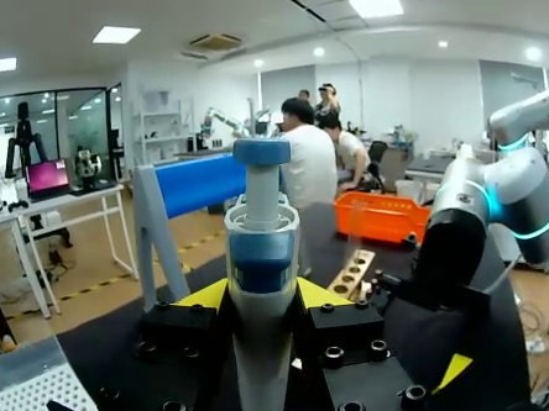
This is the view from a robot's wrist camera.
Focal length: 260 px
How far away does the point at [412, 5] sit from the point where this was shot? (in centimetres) About 218 centimetres.
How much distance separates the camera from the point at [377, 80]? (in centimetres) About 450 centimetres.
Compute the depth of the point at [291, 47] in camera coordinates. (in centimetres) About 397 centimetres.
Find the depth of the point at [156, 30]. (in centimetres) About 283 centimetres.
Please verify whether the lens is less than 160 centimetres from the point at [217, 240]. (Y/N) N.
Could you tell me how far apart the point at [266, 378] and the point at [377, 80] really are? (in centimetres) About 548 centimetres.
